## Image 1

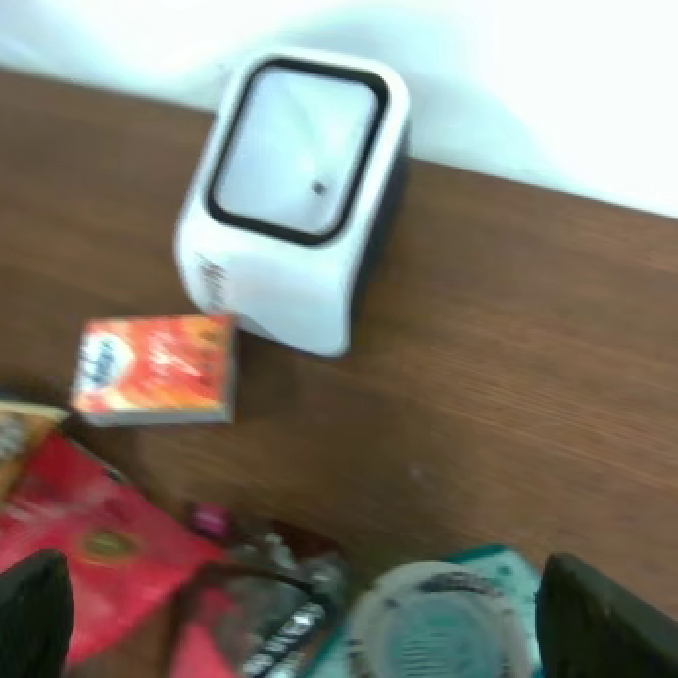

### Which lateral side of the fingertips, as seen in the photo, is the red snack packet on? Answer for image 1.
left

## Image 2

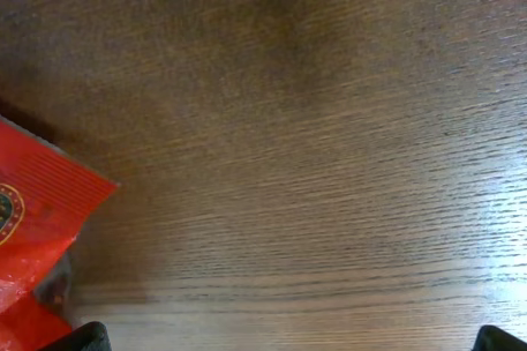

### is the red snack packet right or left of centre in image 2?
left

